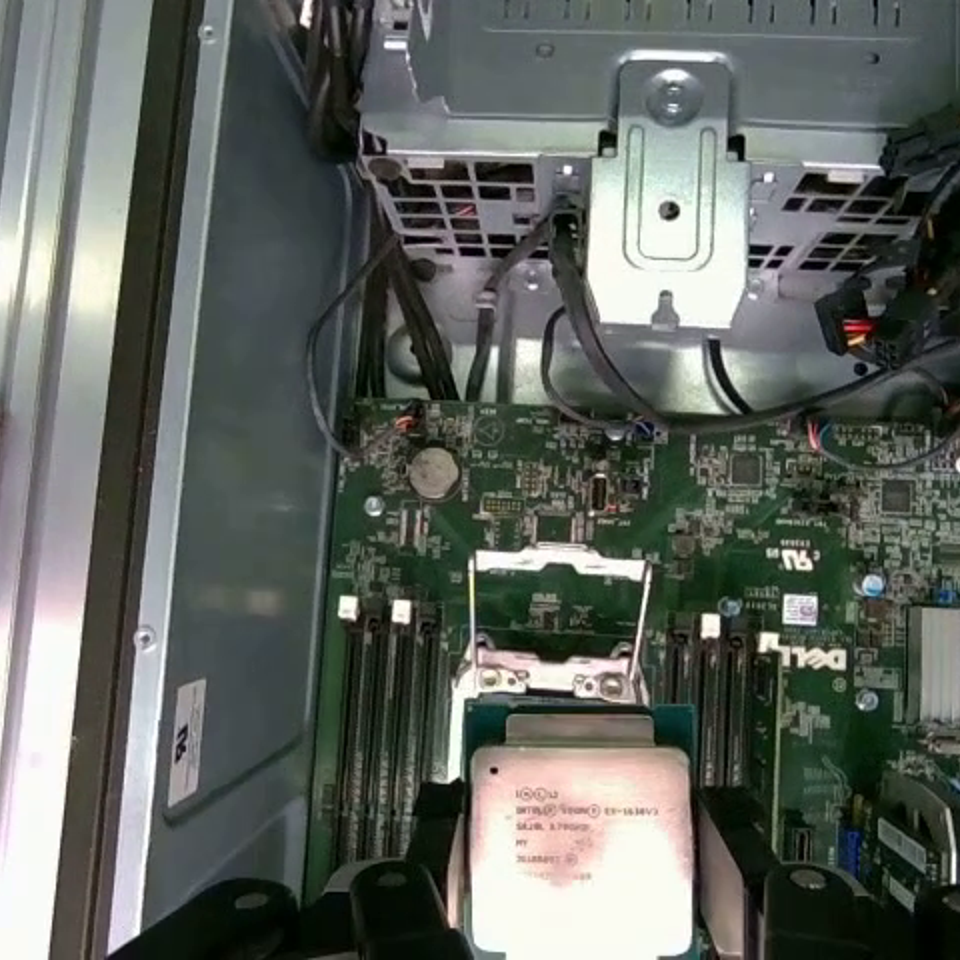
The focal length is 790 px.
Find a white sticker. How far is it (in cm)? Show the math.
Pixel: (191, 701)
Edge pixels: (182, 798), (191, 682)
Size in the image = sqrt((191 - 182)**2 + (798 - 682)**2) = 116 px
Real size ~ 3.0 cm
Depth = focal length * real size / size in the image = 790 * 3.0 / 116 = 20.4 cm
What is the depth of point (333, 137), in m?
0.27
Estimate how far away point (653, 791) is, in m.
0.15
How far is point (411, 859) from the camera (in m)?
0.12
